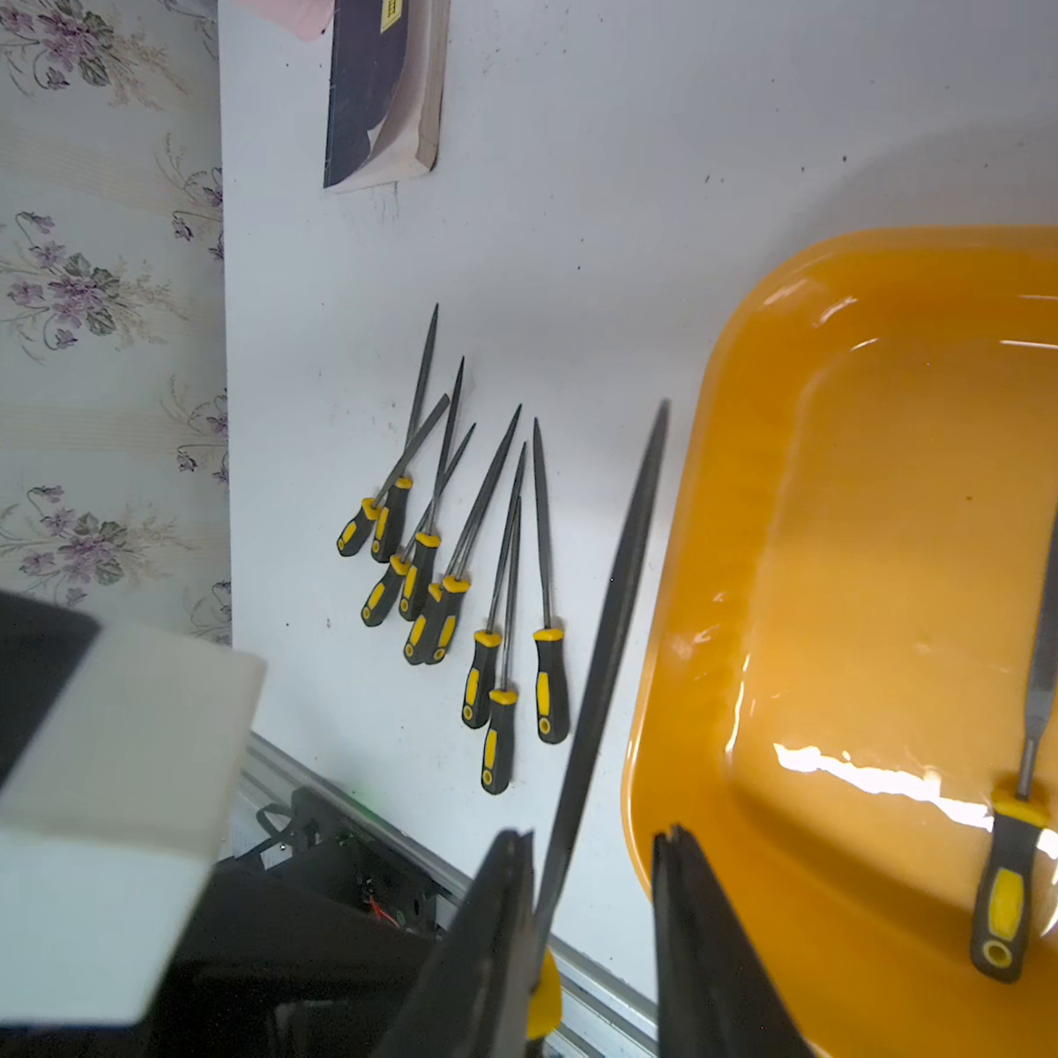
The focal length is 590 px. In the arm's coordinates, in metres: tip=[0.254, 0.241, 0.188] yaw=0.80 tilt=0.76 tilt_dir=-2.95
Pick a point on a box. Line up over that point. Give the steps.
Box: pixel (896, 583)
Where the gripper would land: (865, 638)
Offset right in the picture: about 0.011 m
Offset up in the picture: about 0.022 m
Picture right, in the arm's axes = (cos(yaw), sin(yaw)) = (cos(0.80), sin(0.80)) = (0.697, 0.717)
Picture up, in the arm's axes = (-sin(yaw), cos(yaw)) = (-0.717, 0.697)
Move = offset right * picture right + offset up * picture up = 0.011 * (0.697, 0.717) + 0.022 * (-0.717, 0.697) = (-0.008, 0.023) m
Target = tip + move = (0.254, 0.241) + (-0.008, 0.023) = (0.246, 0.264) m
Length of the move = sqrt((-0.008)^2 + 0.023^2) = 0.024 m
Lined up to begin with (within 0.02 m)? 0.024 >= 0.02, so no
